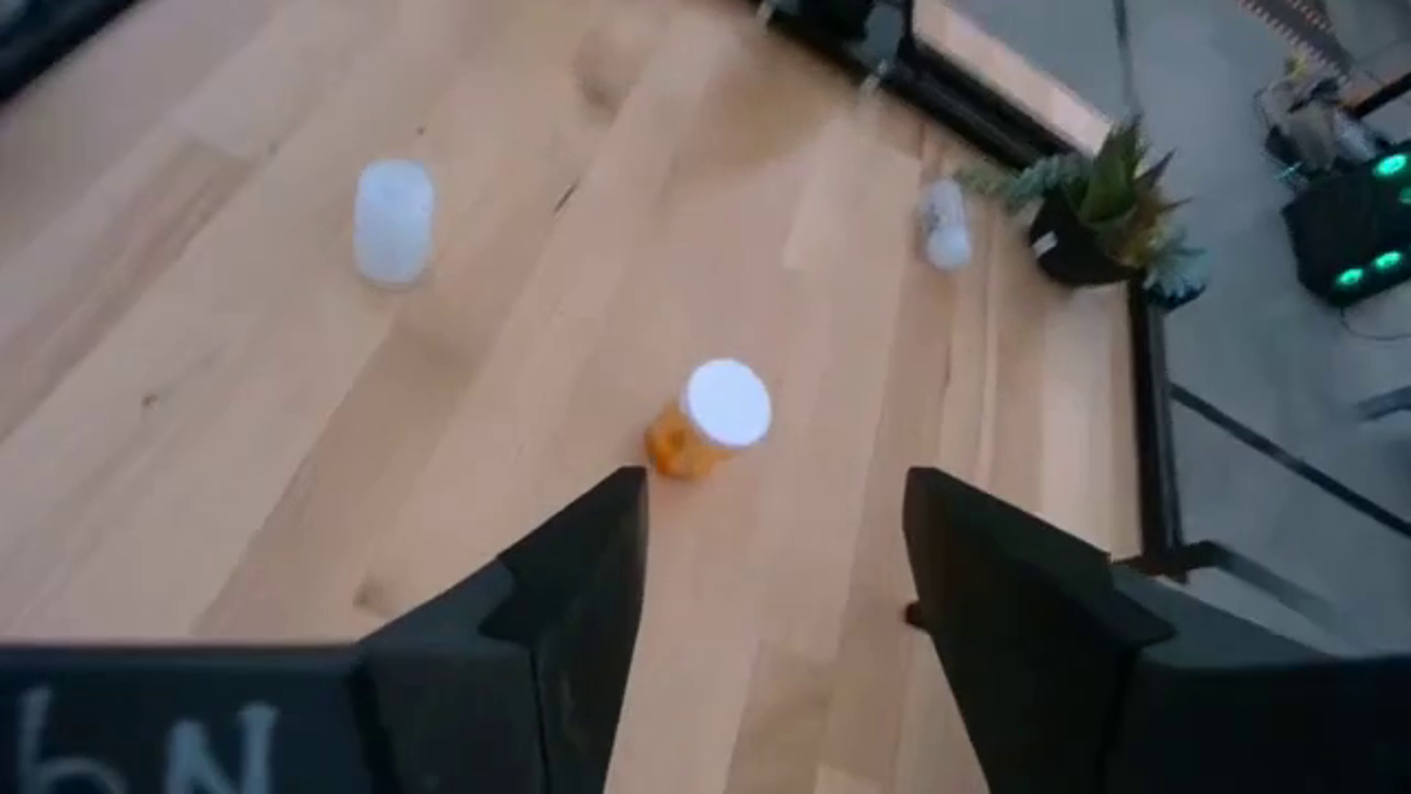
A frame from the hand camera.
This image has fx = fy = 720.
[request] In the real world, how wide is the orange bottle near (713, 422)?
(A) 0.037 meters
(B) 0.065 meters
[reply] A
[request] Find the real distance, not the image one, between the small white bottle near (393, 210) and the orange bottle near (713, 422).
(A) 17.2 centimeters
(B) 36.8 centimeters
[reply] A
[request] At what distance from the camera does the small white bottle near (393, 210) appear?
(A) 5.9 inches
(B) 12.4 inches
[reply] B
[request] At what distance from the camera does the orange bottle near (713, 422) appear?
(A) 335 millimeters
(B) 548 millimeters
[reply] A
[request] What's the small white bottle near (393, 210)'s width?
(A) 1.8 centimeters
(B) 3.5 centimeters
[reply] B
